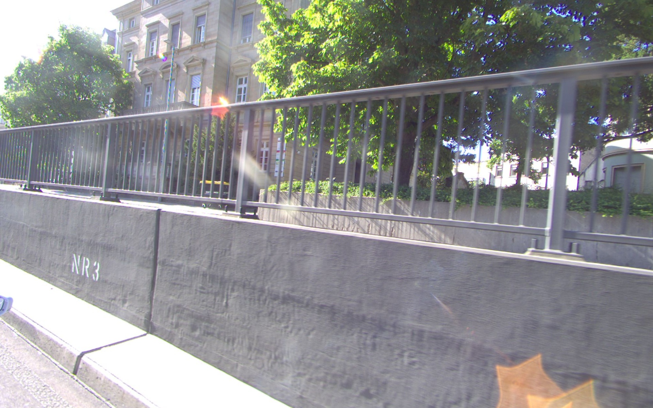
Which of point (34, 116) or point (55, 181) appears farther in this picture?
point (34, 116)

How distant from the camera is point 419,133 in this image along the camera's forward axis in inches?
87.8

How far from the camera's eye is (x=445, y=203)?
743 centimetres

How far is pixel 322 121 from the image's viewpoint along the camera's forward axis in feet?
8.54

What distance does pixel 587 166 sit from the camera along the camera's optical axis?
4815 cm

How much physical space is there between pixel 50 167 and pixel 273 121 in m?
4.41

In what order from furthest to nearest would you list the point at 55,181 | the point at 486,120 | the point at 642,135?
the point at 55,181 > the point at 486,120 > the point at 642,135

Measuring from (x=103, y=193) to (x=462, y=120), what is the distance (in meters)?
4.24

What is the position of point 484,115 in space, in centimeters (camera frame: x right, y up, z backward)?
(94, 56, -202)

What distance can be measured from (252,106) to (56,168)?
393 centimetres

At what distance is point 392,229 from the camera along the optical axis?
26.3 feet

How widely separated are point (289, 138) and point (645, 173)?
73.0ft

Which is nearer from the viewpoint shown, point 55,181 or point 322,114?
point 322,114

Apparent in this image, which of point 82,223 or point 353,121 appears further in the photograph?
point 82,223

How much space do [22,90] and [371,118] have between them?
1297 inches

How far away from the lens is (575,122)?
1790 mm

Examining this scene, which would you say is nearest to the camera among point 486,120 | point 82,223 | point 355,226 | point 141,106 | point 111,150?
point 486,120

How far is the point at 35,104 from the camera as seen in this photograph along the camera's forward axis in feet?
74.7

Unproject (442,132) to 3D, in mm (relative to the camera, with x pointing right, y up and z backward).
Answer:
(743, 505, -2176)

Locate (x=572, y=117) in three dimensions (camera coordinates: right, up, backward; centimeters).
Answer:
(131, 49, -179)

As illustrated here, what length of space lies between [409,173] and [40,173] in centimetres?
927

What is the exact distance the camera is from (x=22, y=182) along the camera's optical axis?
18.5 feet

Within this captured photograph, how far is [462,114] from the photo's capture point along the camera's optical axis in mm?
2079
